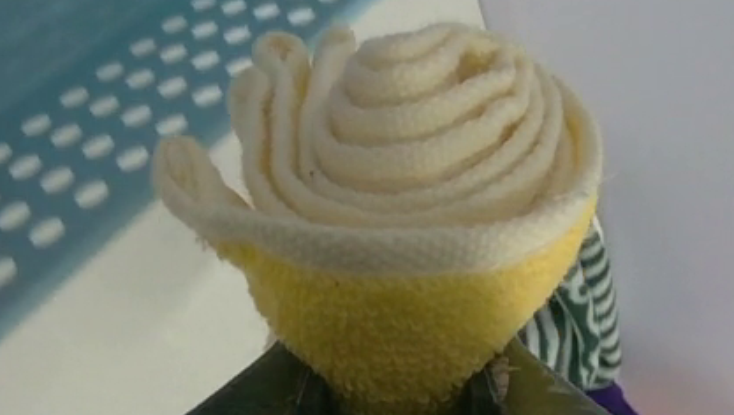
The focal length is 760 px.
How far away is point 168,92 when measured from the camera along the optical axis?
23.6cm

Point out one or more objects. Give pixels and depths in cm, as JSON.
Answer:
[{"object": "rolled yellow towel", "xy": [426, 166], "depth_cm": 10.4}]

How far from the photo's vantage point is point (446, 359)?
0.337ft

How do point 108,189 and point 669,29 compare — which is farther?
point 669,29

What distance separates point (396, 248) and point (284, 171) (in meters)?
0.022

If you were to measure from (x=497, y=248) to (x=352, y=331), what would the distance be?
2.2cm

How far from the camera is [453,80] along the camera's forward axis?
115 mm

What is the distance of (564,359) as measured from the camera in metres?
0.523

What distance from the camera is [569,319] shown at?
519mm

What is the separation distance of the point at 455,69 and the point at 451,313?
0.125ft

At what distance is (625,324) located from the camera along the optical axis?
647 millimetres

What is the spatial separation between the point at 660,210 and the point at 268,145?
17.93 inches

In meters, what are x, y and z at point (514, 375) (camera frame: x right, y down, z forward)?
(0.019, 0.021, 0.095)

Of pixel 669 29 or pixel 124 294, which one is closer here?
pixel 124 294

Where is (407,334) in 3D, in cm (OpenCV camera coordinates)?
(0.5, 1.7, 10.0)

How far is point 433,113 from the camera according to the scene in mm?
107

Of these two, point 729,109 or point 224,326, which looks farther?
point 729,109

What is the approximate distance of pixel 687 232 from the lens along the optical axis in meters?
0.510
